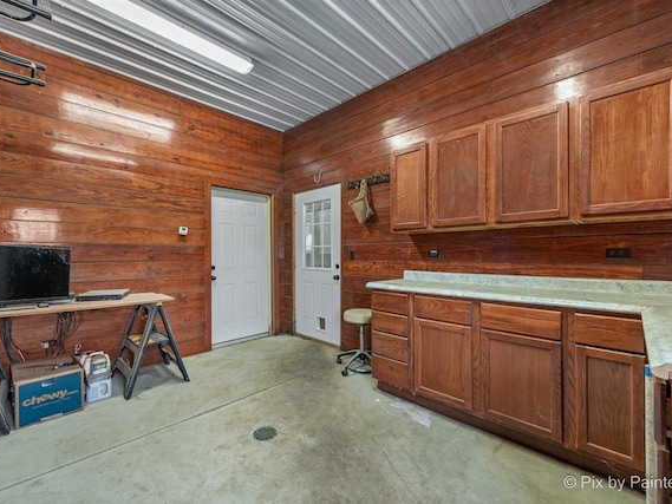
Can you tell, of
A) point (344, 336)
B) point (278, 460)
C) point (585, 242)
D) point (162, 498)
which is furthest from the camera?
point (344, 336)

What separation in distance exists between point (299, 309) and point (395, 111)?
112 inches

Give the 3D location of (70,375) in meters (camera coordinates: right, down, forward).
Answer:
(-2.10, 0.98, 2.29)

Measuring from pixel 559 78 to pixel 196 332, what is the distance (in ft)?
14.0

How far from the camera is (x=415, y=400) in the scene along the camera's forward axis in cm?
257

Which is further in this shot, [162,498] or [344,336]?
[344,336]

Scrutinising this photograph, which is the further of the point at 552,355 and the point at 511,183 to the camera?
the point at 511,183

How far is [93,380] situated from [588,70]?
4.53 metres

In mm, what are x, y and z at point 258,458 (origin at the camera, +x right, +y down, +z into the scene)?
(-485, 1273, 1844)

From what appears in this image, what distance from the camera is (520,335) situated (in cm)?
196

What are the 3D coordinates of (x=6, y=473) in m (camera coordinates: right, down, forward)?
(-1.90, 1.28, 1.66)

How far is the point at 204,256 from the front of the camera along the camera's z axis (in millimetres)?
3695

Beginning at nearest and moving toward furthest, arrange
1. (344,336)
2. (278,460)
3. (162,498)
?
(162,498) < (278,460) < (344,336)

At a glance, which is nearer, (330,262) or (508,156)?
(508,156)

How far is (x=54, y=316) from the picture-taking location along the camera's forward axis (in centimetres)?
264

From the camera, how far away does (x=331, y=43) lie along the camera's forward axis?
2.69 meters

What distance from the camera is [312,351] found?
3.79 metres

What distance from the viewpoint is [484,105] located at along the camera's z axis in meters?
2.70

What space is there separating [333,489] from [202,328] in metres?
2.64

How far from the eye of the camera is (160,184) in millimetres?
3330

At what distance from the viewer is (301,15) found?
2.33 metres

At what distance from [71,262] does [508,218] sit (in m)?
3.80

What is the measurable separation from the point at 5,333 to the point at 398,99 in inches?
166
